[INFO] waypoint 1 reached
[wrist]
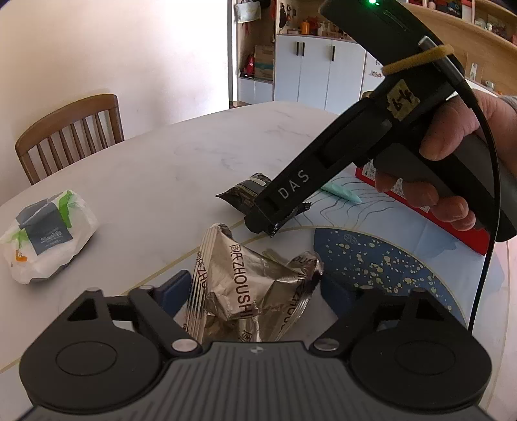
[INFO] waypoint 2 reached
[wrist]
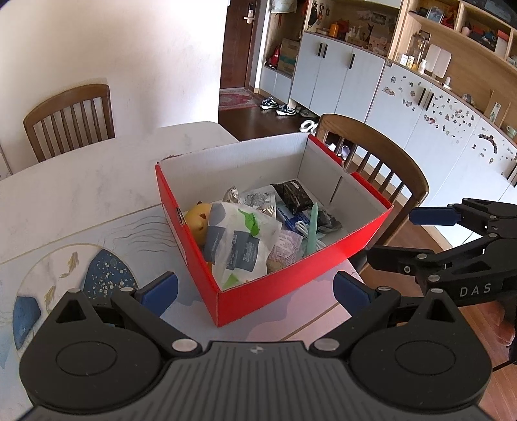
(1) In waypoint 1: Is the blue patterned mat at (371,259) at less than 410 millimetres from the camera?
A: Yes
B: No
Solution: A
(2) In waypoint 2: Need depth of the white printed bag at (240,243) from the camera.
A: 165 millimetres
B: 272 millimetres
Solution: B
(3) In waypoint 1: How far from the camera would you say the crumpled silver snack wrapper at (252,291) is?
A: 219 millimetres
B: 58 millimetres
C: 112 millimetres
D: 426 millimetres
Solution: C
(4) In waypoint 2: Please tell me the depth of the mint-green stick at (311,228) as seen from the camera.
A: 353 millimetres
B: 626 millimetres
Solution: A
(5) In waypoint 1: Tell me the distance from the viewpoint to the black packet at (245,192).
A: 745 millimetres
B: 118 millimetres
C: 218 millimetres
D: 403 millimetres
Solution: C
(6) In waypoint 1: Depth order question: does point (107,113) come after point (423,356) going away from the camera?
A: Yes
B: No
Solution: A
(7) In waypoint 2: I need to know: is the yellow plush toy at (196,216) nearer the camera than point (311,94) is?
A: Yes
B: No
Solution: A
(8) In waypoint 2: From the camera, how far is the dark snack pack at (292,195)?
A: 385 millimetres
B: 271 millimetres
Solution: A
